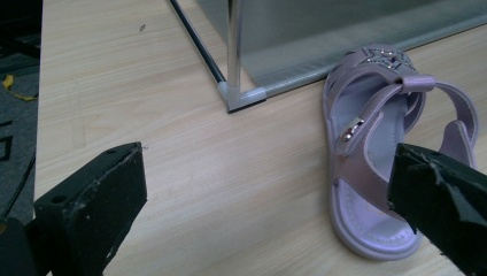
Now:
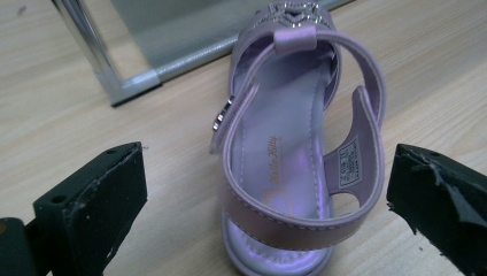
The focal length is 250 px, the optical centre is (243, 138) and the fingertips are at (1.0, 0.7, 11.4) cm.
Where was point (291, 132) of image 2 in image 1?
[380, 149]
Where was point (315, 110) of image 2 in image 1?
[397, 134]
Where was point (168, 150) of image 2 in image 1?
[276, 151]
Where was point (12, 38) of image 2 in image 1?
[138, 49]
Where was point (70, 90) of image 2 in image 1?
[192, 95]
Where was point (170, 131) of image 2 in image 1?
[276, 137]
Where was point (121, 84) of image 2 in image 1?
[239, 95]
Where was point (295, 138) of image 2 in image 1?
[384, 154]
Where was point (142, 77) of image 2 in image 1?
[255, 92]
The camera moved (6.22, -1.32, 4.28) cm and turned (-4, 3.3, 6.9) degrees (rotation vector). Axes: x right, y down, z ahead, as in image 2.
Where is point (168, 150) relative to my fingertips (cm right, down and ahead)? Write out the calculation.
In image 1: (276, 151)
Lens distortion: small
With the camera's turn undone = (276, 151) rotated by (4, -3.3, -6.9) degrees = (262, 130)
Shift in x = 262 - 168 = 94 px
Pixels from centre = 262 - 243 = 19 px
Depth = (focal length * move right - pixels from centre * move ahead) / shift = (250 * 6.22 - 19 * 4.28) / 94 = (1555 - 81.32) / 94 = 1473.68 / 94 = 15.7 cm
Right of the camera = (x - centre x) * depth / focal length = (168 - 243) * 15.7 / 250 = -4.7 cm
Down from the camera = (y - centre y) * depth / focal length = (150 - 138) * 15.7 / 250 = 0.8 cm
From the fingertips = (right, down, depth) - fingertips = (-4.7, 0.8, 15.7) - (1.0, 0.7, 11.4) = (-5.7, 0.1, 4.3) cm
If I closed now, would that point be between the fingertips? no
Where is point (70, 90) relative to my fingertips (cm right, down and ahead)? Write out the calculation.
In image 1: (192, 95)
Lens distortion: small
With the camera's turn undone = (192, 95) rotated by (4, -3.3, -6.9) degrees = (170, 84)
Shift in x = 170 - 70 = 100 px
Pixels from centre = 170 - 243 = -73 px
Depth = (focal length * move right - pixels from centre * move ahead) / shift = (250 * 6.22 - (-73) * 4.28) / 100 = (1555 - (-312.44)) / 100 = 1867.44 / 100 = 18.7 cm
Right of the camera ~ -13.1 cm
Down from the camera ~ -3.6 cm
From the fingertips = (right, down, depth) - fingertips = (-13.1, -3.6, 18.7) - (1.0, 0.7, 11.4) = (-14.1, -4.3, 7.3) cm
If I closed now, would that point be between the fingertips? no
